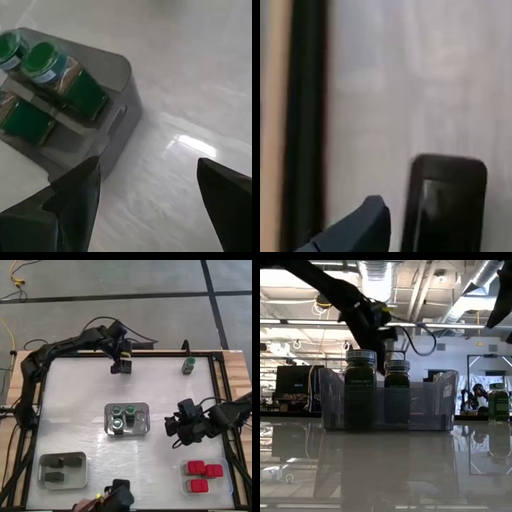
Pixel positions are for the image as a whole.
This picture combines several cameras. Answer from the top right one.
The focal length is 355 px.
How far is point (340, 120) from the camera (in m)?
0.242
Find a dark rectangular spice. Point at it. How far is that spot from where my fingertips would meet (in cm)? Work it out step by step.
Where the fingertips would meet: at (468, 214), depth ~ 11.0 cm
Dark rectangular spice: at (442, 230), depth ~ 13.6 cm
Forward = object depth - fingertip depth = 13.6 - 11.0 = 2.6 cm
Right of the fingertips ~ -0.7 cm
Down from the fingertips ~ 1.1 cm
Straight-line distance = sqrt(forward**2 + right**2 + down**2) = sqrt(2.6**2 + (-0.7)**2 + 1.1**2) = 2.9 cm
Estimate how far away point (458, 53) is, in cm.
24.3
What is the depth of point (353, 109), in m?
0.243
